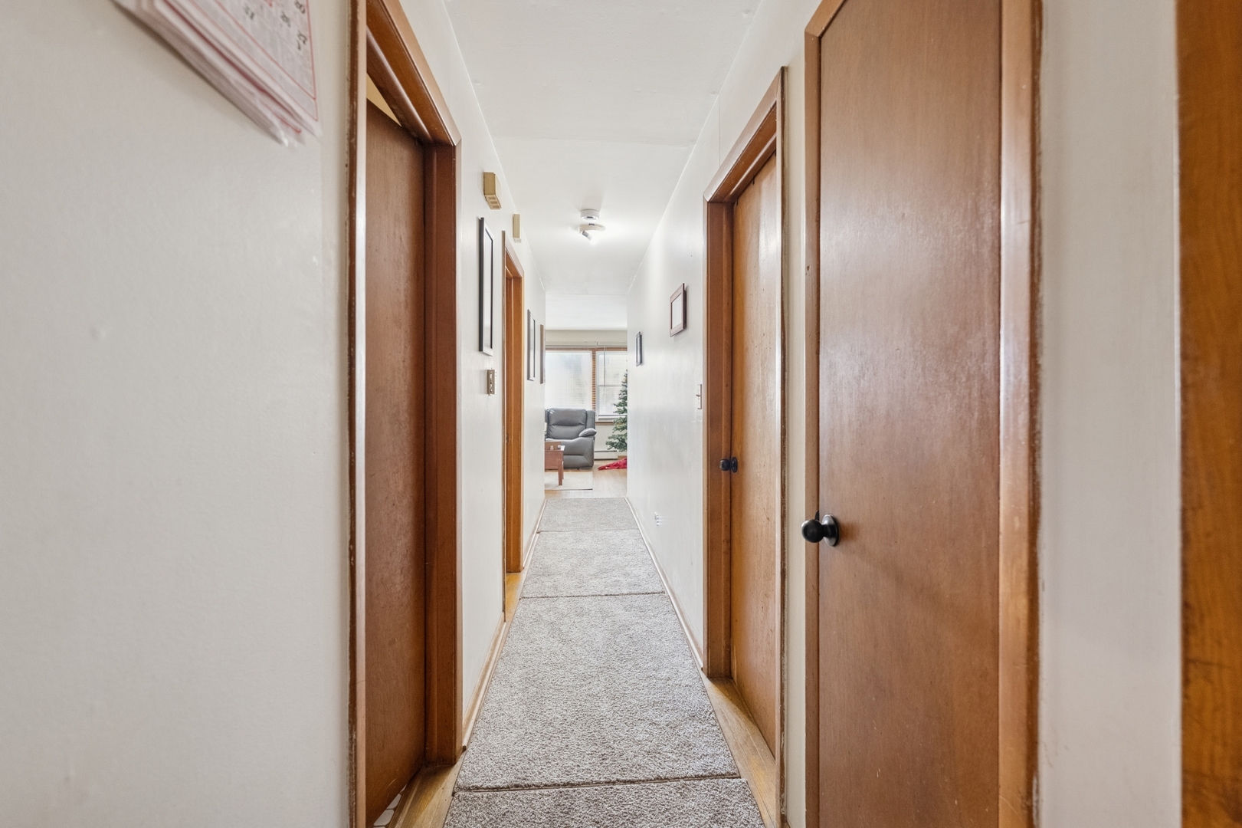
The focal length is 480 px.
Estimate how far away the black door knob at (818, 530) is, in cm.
106.8
